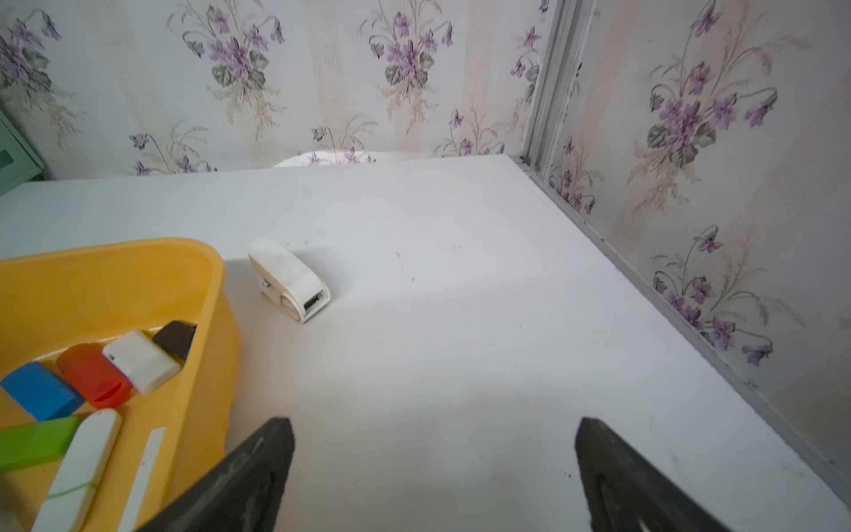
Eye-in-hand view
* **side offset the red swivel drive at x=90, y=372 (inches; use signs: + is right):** -7.9
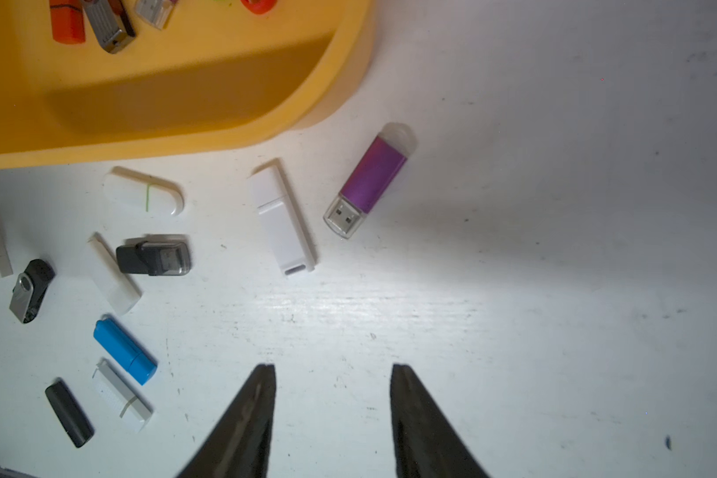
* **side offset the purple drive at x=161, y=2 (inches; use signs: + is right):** -3.3
